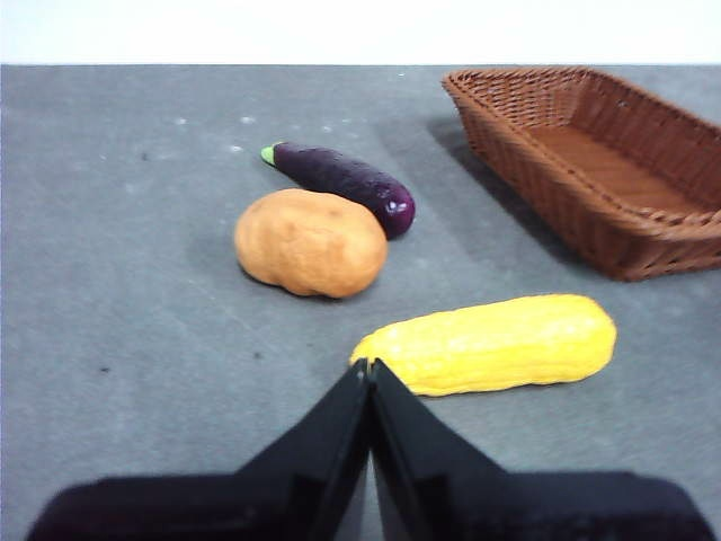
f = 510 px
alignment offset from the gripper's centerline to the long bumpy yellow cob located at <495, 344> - Right: 5.9 cm, then down: 4.5 cm.
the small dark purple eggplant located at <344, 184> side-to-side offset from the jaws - Left: 1.8 cm.
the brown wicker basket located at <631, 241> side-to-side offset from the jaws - Right: 15.8 cm.
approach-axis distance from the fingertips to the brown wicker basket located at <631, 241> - 18.2 cm.
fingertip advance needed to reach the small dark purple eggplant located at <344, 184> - 25.6 cm.
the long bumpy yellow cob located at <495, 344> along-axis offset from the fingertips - 9.9 cm.
